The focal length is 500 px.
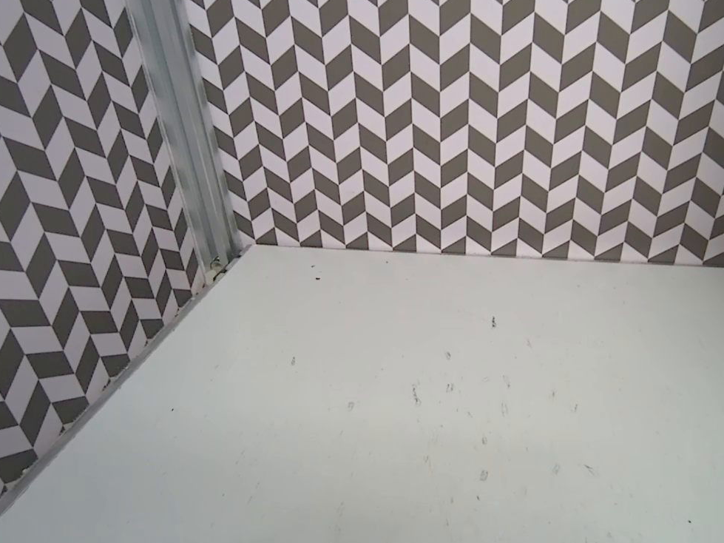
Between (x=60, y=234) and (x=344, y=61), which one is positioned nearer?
(x=60, y=234)

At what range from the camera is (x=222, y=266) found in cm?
52.9

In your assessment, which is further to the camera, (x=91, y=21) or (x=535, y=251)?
(x=535, y=251)

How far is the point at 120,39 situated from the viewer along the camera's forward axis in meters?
0.420

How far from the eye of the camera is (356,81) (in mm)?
455

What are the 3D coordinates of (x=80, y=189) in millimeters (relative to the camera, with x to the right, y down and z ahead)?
(-214, -59, 390)

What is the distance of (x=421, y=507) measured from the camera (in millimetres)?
247

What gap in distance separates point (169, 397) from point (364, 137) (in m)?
0.277

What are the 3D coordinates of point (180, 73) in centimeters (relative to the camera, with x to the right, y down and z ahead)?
(-16.3, -16.7, 45.5)

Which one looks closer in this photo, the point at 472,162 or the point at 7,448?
the point at 7,448

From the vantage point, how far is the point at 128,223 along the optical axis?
438 millimetres

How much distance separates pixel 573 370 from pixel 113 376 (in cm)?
36.8

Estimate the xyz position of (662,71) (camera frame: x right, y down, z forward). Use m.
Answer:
(0.248, -0.155, 0.398)

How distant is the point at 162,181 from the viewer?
47.4 cm

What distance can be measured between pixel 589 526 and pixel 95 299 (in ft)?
1.236

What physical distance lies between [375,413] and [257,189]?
295 millimetres

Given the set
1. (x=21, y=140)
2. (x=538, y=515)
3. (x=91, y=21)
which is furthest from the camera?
(x=91, y=21)

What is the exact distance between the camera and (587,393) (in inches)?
12.00

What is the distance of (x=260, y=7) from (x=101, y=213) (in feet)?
0.705

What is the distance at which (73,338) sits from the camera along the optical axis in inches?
15.31

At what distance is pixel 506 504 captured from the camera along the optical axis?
0.803ft

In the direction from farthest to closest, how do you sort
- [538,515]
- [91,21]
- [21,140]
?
[91,21], [21,140], [538,515]

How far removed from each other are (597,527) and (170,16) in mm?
468
